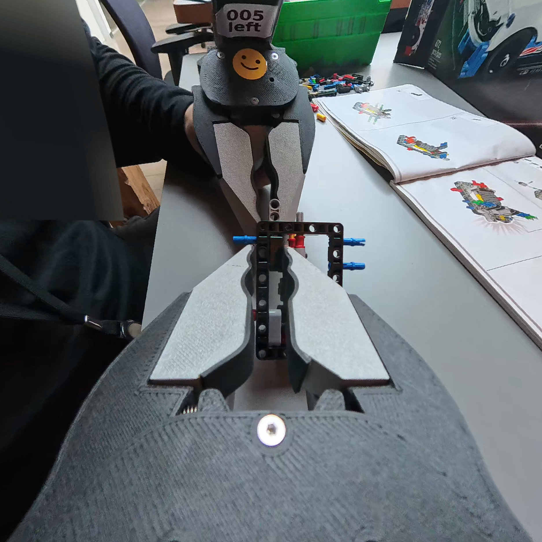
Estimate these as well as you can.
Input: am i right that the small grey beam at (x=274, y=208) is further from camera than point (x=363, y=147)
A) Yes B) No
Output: B
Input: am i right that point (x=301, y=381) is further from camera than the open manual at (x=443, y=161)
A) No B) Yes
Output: A
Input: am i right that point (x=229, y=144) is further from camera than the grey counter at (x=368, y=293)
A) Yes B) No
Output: B
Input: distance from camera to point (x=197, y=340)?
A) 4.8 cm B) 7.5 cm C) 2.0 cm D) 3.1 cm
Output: B
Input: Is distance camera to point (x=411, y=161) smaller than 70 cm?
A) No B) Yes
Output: B
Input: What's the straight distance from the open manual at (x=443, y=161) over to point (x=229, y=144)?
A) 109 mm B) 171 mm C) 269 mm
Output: C
